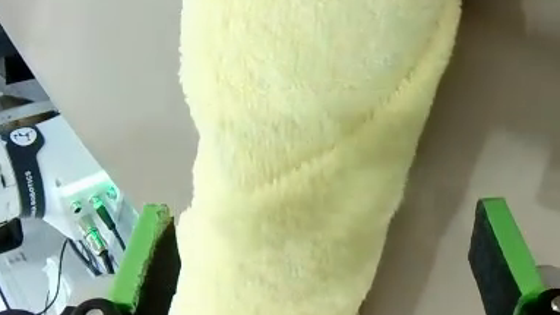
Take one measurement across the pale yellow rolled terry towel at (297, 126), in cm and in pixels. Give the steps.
Physical size ≈ 6.6 cm
Edge pixels: (194, 122), (422, 131)
Apparent size = √((422 − 194)² + (131 − 122)²) = 228 px
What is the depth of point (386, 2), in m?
0.13
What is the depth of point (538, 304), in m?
0.09
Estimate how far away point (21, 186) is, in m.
0.58
